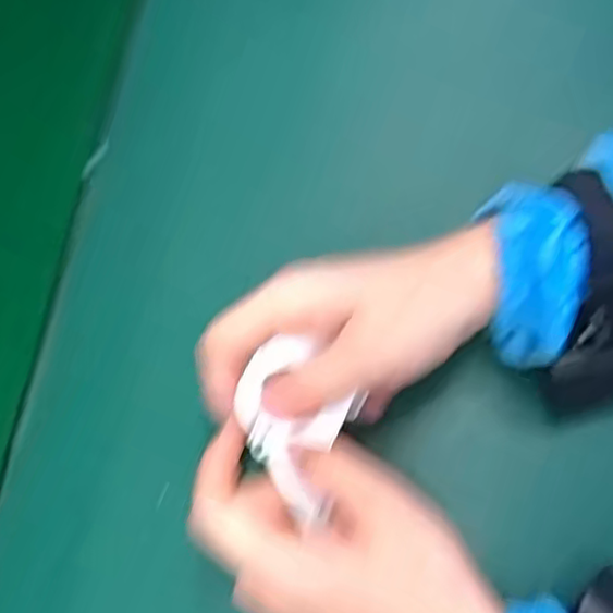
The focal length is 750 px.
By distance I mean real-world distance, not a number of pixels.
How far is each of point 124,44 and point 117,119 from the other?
0.076m

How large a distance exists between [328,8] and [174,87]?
17.7 centimetres

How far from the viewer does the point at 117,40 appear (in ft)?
2.276

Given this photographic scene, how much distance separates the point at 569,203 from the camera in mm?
296

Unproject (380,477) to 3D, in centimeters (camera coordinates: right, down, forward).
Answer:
(2.9, 6.6, 28.2)

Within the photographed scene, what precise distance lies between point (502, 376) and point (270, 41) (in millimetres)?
418

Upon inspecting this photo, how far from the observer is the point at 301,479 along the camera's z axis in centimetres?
29.7

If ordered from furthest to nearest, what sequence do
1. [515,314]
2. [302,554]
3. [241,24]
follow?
[241,24]
[515,314]
[302,554]

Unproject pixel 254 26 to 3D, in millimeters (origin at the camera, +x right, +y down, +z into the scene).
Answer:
(-39, -225, 644)

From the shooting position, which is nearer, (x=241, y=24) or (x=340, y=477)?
(x=340, y=477)

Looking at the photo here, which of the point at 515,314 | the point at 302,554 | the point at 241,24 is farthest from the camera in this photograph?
the point at 241,24

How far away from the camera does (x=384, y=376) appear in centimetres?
30.5

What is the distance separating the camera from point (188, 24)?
66.4 cm

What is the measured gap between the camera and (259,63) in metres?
0.676

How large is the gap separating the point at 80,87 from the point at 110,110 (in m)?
0.031

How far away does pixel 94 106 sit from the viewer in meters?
0.739

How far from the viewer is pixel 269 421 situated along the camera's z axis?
31.0 centimetres

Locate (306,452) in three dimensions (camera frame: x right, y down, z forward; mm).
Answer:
(1, 60, 302)

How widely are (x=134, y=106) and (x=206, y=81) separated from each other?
3.08 inches

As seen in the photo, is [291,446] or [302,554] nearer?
[302,554]

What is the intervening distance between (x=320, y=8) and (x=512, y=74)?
0.901 ft

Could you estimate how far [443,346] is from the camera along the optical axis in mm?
307

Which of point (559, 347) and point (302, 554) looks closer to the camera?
point (302, 554)
